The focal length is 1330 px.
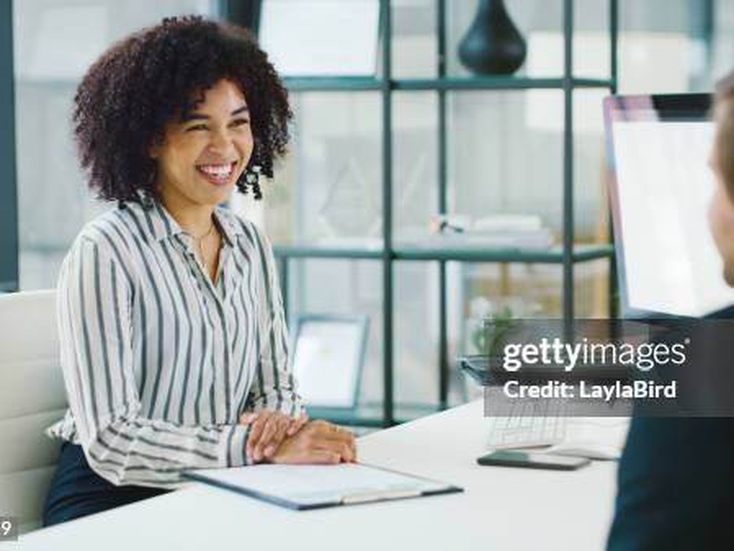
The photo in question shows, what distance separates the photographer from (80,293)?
2.11 m

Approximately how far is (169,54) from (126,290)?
451 millimetres

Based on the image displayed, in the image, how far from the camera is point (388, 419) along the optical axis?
3.84m

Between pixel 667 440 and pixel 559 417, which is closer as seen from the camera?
pixel 667 440

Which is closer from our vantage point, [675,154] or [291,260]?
[675,154]

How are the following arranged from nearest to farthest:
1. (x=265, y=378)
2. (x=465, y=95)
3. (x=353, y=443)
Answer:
(x=353, y=443), (x=265, y=378), (x=465, y=95)

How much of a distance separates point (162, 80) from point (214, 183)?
0.65 feet

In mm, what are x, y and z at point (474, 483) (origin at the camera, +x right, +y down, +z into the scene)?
(151, 291, 1858)

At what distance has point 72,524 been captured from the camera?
163 cm

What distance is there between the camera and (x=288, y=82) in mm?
3949

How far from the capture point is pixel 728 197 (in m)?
1.08

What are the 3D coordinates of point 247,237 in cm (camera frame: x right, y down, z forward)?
(-22, -7, 244)

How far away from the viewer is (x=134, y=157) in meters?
2.32

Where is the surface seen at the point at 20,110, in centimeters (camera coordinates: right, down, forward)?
(-89, -42, 343)

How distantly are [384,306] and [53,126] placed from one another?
1048 millimetres

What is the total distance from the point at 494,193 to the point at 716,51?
857mm

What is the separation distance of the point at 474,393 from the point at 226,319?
181 cm

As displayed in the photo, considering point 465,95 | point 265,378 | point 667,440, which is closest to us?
point 667,440

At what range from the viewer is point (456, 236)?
3.78 m

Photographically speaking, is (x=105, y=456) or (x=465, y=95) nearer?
(x=105, y=456)

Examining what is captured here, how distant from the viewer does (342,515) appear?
1657 millimetres

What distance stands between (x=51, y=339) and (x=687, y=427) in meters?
1.46

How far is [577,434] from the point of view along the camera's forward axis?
2198mm
